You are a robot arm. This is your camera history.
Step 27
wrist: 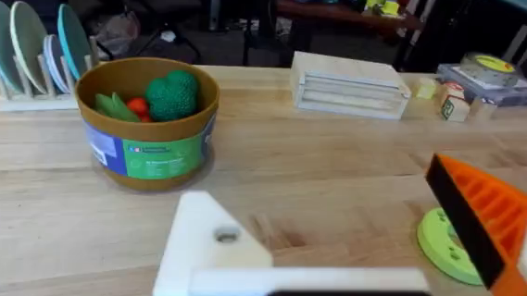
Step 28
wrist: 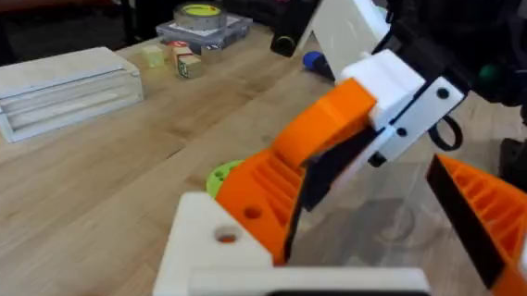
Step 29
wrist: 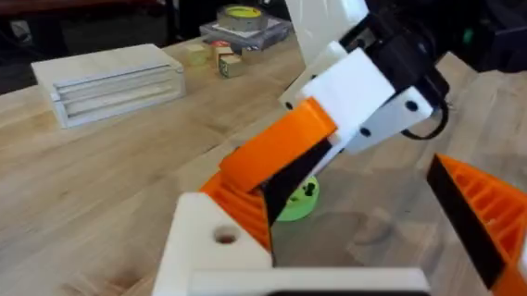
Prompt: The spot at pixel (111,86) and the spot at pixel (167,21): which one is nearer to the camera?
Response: spot at pixel (111,86)

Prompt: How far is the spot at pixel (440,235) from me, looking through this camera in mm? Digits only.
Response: 367

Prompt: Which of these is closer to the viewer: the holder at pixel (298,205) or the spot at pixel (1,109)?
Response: holder at pixel (298,205)

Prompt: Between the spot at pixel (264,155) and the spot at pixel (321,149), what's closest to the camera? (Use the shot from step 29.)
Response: spot at pixel (264,155)

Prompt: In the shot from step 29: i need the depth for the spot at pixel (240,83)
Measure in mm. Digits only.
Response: 613

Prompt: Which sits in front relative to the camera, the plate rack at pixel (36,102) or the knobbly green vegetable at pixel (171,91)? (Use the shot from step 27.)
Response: knobbly green vegetable

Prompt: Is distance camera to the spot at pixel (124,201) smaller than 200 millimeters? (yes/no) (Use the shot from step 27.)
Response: No.

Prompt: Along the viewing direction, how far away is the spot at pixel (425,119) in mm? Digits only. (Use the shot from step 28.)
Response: 213

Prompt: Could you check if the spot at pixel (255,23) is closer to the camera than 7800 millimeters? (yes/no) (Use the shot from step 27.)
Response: Yes.

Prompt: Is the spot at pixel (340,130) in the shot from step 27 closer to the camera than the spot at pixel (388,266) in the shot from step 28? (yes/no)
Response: No.

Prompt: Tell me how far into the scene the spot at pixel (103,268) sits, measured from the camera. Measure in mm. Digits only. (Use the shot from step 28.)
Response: 304

